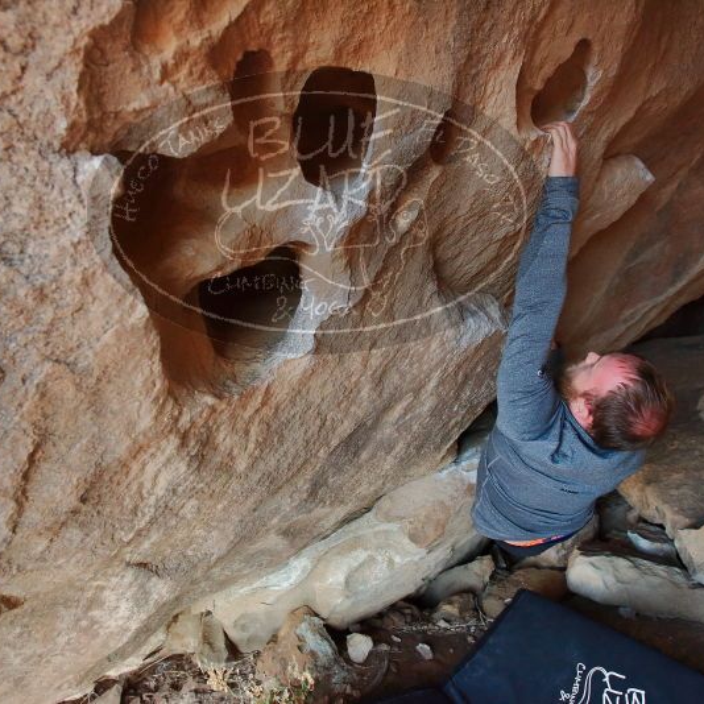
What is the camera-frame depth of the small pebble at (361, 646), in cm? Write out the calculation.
Opposite edges: (357, 632), (357, 664)
Actual size parallel to the image plane ~ 11.1 cm
Apparent size = 664 - 632 = 32 px
Focal length ~ 650 px
Depth = focal length * actual size / apparent size = 650 * 11.1 / 32 = 225.5 cm
